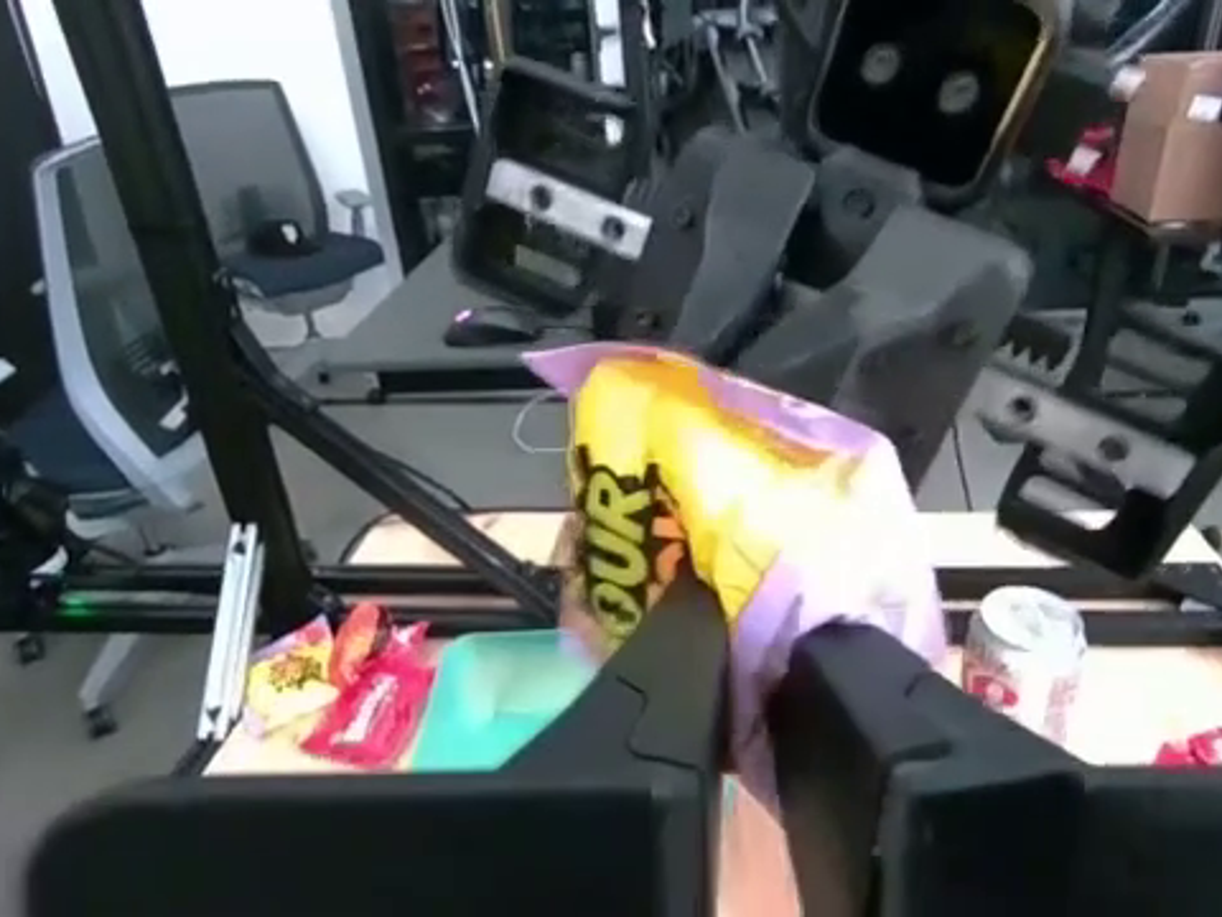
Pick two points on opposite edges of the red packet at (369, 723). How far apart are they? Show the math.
True span ≈ 8.2 cm
Edges: (342, 760), (416, 663)
Span in the image = √((416 - 342)² + (760 - 663)²) = 122 px
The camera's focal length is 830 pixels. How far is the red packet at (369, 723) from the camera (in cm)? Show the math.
Depth = focal length · true span / span in the image = 830 · 8.2 / 122 = 55.8 cm
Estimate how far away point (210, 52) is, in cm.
297.0
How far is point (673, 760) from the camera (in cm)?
5.9
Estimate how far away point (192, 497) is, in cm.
164.2
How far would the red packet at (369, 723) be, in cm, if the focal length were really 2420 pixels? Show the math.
Depth = focal length · true span / span in the image = 2420 · 8.2 / 122 = 162.7 cm
